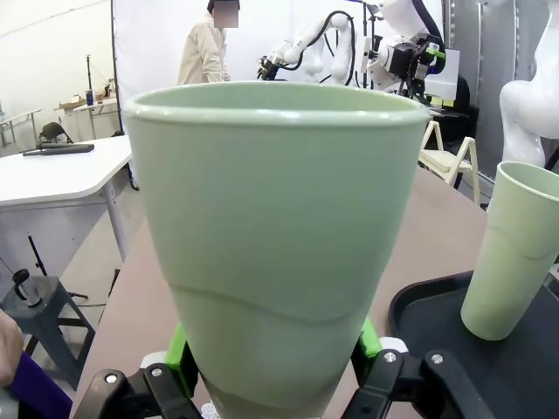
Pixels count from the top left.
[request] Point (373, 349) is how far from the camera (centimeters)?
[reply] 10.2
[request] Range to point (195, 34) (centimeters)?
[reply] 188.1
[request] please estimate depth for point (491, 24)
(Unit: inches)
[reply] 94.3
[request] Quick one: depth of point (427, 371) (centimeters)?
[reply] 8.5
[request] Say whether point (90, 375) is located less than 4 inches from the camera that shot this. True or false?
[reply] false
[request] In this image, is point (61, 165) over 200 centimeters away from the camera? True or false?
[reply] false
